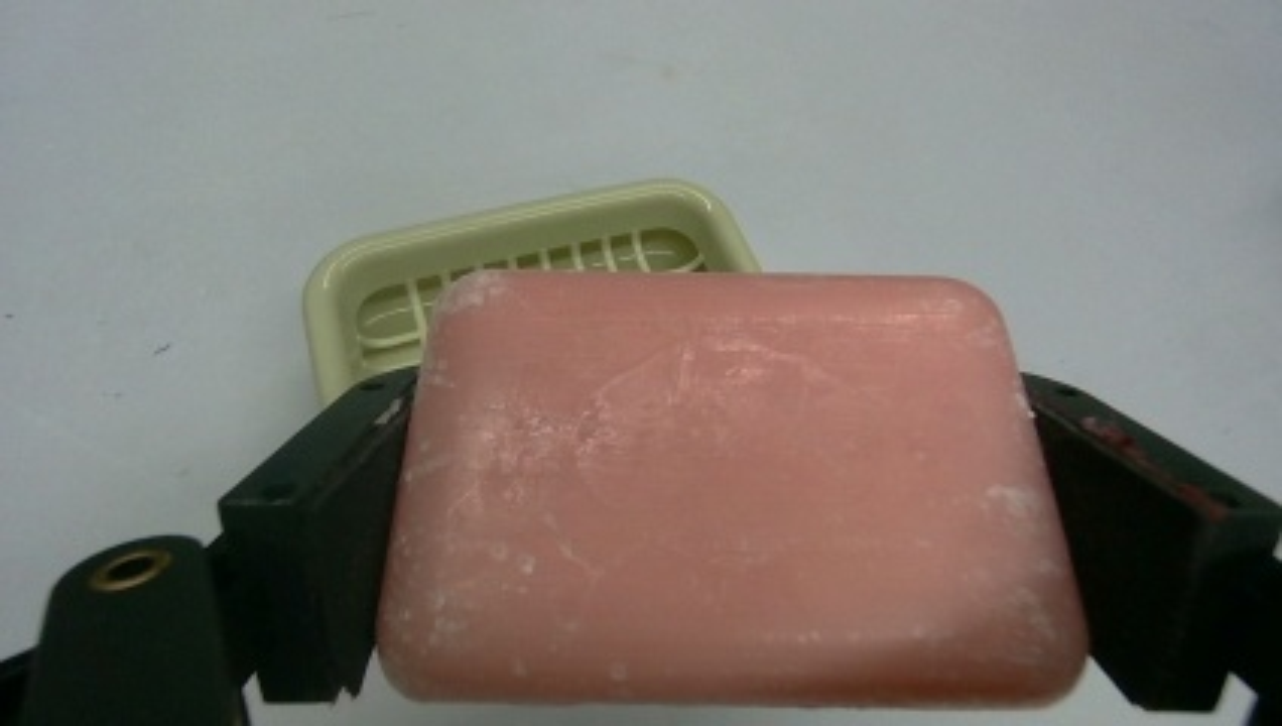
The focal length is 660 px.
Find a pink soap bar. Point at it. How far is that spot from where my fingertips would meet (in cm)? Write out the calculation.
Where the fingertips would meet: at (697, 407), depth: about 11.4 cm
Pink soap bar: at (727, 515), depth: about 6.9 cm
Ahead = object depth - fingertip depth = 6.9 - 11.4 = -4.5 cm
Right of the fingertips: about -0.1 cm
Down from the fingertips: about 0.9 cm
Distance = sqrt(ahead^2 + right^2 + down^2) = sqrt((-4.5)^2 + (-0.1)^2 + 0.9^2) = 4.6 cm
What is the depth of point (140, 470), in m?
0.17
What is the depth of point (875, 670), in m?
0.06
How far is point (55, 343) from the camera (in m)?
0.19
